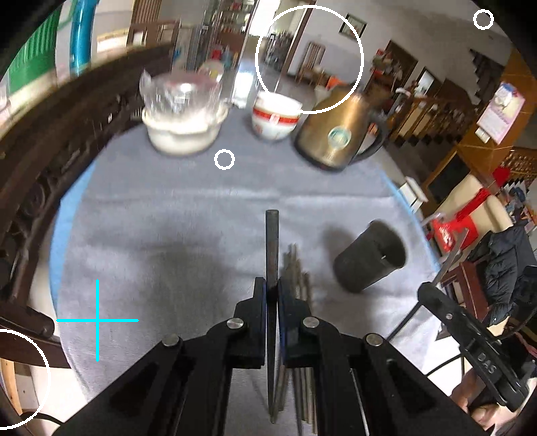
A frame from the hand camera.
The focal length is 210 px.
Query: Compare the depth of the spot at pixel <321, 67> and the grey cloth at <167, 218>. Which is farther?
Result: spot at pixel <321, 67>
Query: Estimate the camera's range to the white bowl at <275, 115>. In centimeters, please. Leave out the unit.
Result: 42.0
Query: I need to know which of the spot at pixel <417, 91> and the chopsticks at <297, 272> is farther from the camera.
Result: spot at pixel <417, 91>
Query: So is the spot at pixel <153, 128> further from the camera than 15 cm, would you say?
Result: yep
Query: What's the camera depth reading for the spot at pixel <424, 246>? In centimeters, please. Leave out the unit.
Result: 42.9
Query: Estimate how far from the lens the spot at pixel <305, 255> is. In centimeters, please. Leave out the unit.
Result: 33.3
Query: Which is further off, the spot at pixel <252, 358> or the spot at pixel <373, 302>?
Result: spot at pixel <373, 302>
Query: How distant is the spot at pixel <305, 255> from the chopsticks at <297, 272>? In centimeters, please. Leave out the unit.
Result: 3.5
